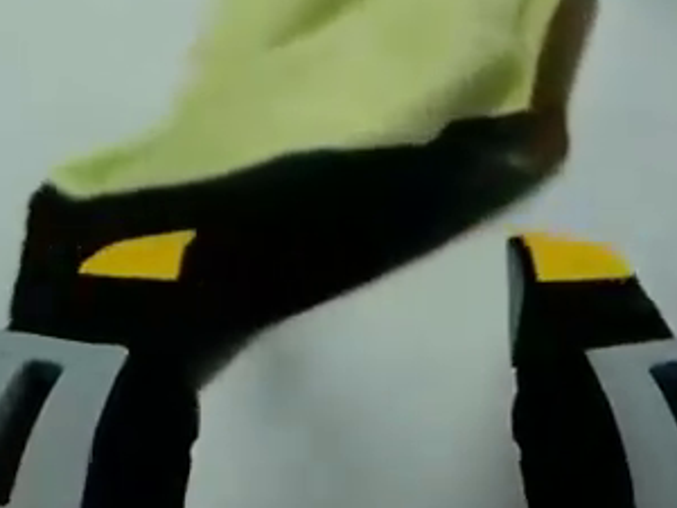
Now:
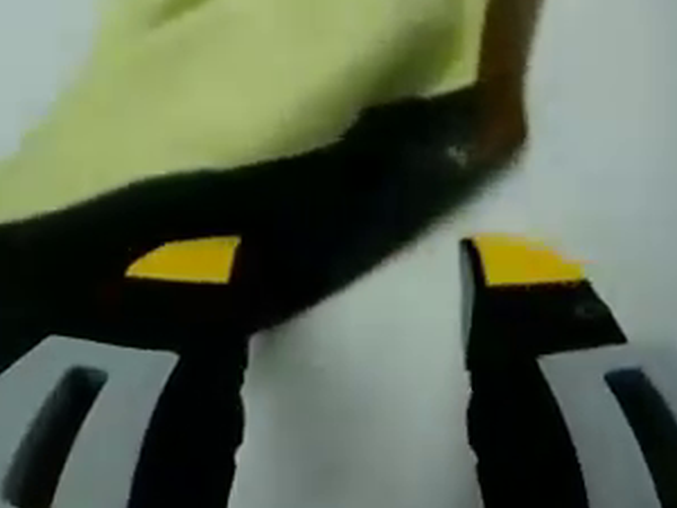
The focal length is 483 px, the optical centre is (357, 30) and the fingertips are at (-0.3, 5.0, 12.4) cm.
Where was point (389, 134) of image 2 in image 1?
[468, 135]
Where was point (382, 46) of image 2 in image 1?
[459, 76]
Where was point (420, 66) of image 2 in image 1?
[488, 93]
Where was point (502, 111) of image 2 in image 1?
[549, 130]
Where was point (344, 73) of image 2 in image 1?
[430, 95]
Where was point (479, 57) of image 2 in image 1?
[533, 89]
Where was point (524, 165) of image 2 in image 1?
[564, 175]
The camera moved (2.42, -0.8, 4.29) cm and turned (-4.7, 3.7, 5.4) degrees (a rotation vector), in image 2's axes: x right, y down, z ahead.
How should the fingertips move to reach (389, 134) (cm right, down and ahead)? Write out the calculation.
In image 1: (468, 135)
Lens distortion: too large to triangulate
Depth by eye ~ 15.8 cm
Right of the camera = (x - centre x) * depth / focal length = (389 - 357) * 15.8 / 483 = 1.0 cm
Down from the camera = (y - centre y) * depth / focal length = (134 - 30) * 15.8 / 483 = 3.4 cm
From the fingertips = (right, down, depth) - fingertips = (1.0, 3.4, 15.8) - (-0.3, 5.0, 12.4) = (1.3, -1.6, 3.4) cm
Between the fingers? no
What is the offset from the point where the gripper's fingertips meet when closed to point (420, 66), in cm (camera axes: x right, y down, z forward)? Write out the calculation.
In image 1: (488, 93)
Lens distortion: too large to triangulate
Depth by eye ~ 17.2 cm
Right of the camera = (x - centre x) * depth / focal length = (420 - 357) * 17.2 / 483 = 2.2 cm
Down from the camera = (y - centre y) * depth / focal length = (66 - 30) * 17.2 / 483 = 1.3 cm
From the fingertips = (right, down, depth) - fingertips = (2.2, 1.3, 17.2) - (-0.3, 5.0, 12.4) = (2.5, -3.7, 4.8) cm
Between the fingers? no
